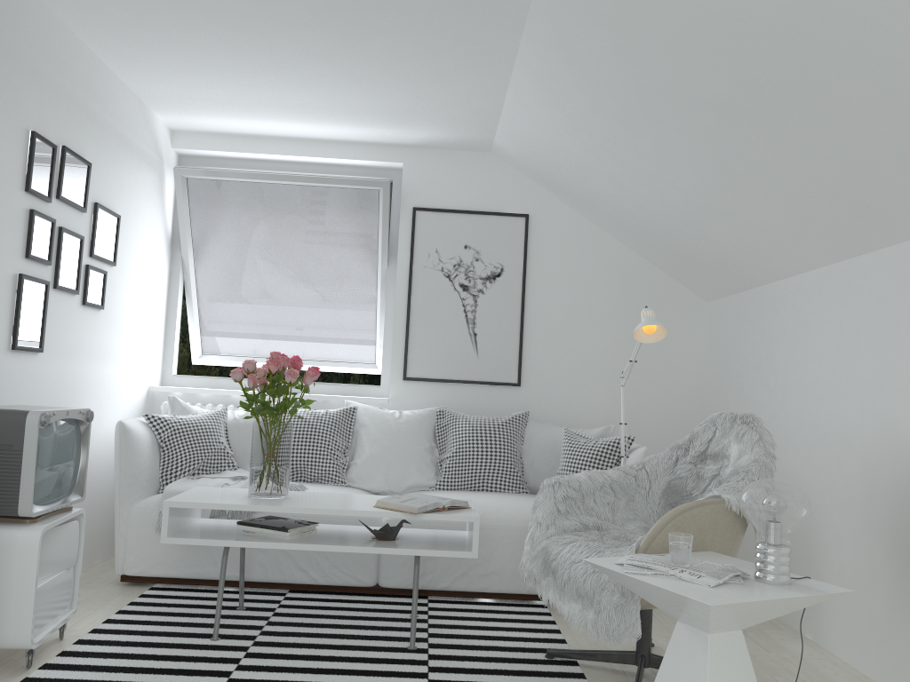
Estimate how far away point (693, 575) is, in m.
2.210
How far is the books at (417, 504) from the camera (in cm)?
317.8
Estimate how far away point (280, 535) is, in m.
3.195
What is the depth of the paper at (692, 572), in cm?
221.8
